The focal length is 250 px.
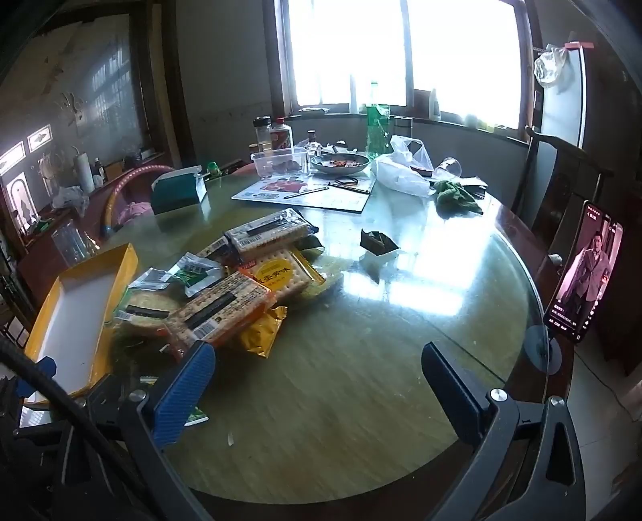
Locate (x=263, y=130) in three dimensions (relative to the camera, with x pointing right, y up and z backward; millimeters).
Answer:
(-199, 514, -785)

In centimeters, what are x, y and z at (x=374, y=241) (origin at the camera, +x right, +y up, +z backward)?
(7.9, 4.0, -33.6)

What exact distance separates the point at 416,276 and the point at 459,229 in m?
0.188

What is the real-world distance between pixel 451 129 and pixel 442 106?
18.5 centimetres

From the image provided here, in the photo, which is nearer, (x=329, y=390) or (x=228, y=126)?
(x=329, y=390)

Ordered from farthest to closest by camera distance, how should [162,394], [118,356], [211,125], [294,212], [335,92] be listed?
1. [211,125]
2. [335,92]
3. [294,212]
4. [118,356]
5. [162,394]

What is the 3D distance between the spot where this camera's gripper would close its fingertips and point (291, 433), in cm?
14.2

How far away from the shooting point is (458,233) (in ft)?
1.405

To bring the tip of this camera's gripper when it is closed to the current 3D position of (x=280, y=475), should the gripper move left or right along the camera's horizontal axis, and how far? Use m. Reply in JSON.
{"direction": "left", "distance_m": 0.035}

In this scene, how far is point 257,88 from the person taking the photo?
1362 millimetres

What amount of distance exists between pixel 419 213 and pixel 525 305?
0.286 meters

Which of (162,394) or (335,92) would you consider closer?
(162,394)

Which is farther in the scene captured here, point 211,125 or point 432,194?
point 211,125

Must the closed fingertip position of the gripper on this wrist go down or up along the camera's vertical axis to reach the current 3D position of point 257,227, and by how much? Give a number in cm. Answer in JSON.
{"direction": "up", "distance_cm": 9.6}

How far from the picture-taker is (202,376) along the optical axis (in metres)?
0.093

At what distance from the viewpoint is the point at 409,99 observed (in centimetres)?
121.8

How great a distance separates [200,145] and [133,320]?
1.916 m

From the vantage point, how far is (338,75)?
1288 mm

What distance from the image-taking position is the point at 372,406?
0.710ft

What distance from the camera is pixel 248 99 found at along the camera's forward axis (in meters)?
1.422

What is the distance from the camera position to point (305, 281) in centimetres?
30.0

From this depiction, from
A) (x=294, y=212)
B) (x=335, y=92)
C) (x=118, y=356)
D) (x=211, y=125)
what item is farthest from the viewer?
(x=211, y=125)

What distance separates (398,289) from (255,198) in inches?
15.22

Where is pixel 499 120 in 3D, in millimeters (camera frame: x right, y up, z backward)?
(1188, 986, -1057)

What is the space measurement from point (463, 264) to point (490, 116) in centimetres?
149.7

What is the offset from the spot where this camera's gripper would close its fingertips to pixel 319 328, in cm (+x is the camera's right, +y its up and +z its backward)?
(0.1, -3.4, -16.7)

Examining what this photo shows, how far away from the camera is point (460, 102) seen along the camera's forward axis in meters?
1.106
